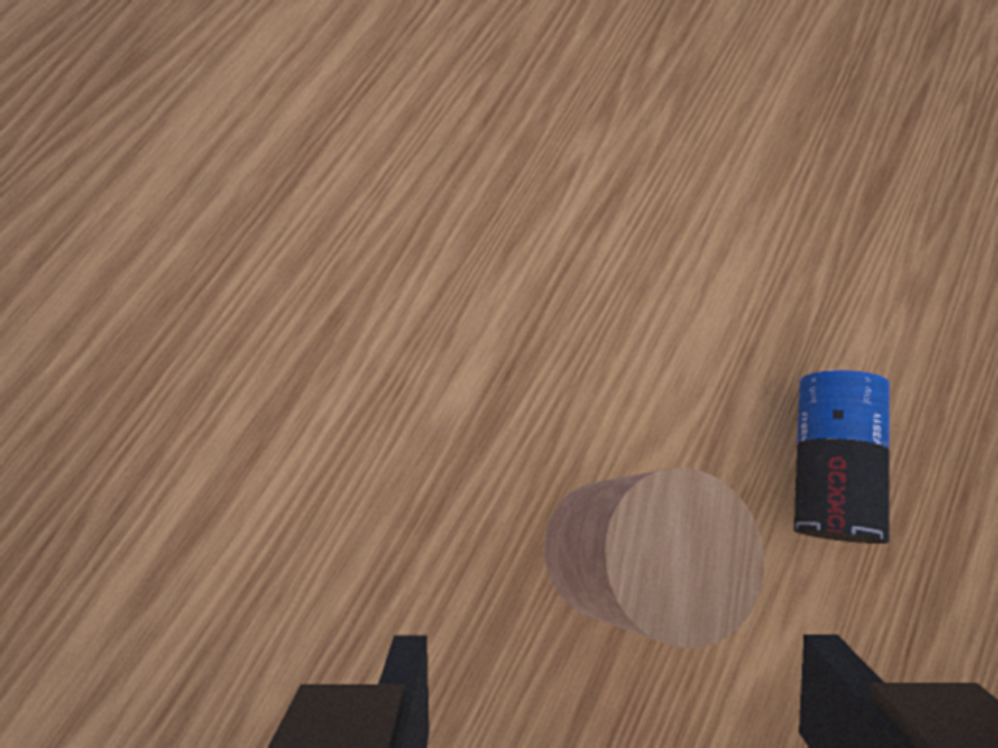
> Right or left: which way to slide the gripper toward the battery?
right
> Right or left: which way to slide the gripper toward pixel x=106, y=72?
left
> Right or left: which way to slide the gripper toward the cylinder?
right
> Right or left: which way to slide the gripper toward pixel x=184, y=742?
left
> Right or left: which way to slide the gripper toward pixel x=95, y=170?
left
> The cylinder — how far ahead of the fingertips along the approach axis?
27 millimeters
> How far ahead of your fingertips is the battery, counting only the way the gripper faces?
74 millimeters
